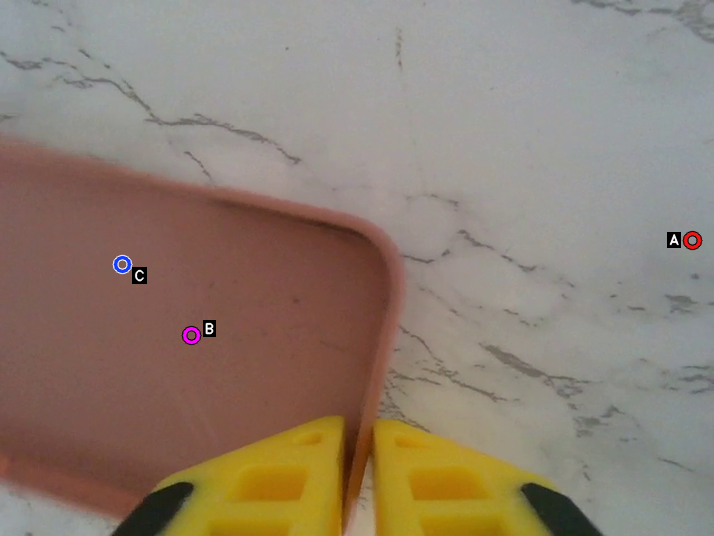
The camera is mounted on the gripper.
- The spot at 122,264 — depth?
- 10.0 centimeters.
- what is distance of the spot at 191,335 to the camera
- 9.8 centimeters.
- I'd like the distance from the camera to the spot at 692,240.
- 8.3 centimeters.
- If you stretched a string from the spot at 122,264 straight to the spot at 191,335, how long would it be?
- 2.3 centimeters.
